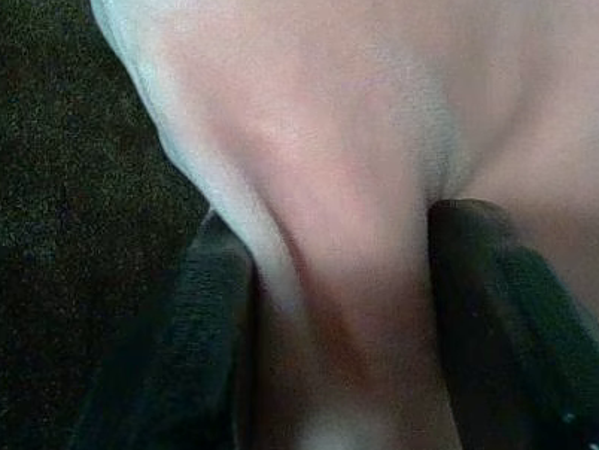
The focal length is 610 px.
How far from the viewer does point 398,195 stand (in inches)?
3.27

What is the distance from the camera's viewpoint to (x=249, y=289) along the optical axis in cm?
7.7

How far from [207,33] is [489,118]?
48mm

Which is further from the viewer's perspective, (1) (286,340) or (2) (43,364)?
(2) (43,364)

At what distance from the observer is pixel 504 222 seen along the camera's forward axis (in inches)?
3.31

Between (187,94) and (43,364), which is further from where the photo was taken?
(43,364)

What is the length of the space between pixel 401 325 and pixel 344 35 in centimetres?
4.1

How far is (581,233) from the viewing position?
4.36 inches

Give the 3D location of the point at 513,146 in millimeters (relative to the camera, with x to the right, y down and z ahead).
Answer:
(36, -13, 103)

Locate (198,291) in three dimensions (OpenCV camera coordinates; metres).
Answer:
(-0.011, 0.007, 0.069)

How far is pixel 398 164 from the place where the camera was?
0.08m

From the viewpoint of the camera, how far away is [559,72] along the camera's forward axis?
105 mm

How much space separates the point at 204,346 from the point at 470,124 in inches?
2.20

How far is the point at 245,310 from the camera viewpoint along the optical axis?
73mm

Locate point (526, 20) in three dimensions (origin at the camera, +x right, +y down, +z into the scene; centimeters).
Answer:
(3.8, -3.5, 10.1)

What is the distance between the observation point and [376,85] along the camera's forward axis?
83 mm

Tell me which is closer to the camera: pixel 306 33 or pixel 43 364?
pixel 306 33

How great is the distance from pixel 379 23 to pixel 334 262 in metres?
0.03

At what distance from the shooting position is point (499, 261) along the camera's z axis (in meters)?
0.07

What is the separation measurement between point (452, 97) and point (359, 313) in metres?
0.04

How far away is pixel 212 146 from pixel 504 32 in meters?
0.05
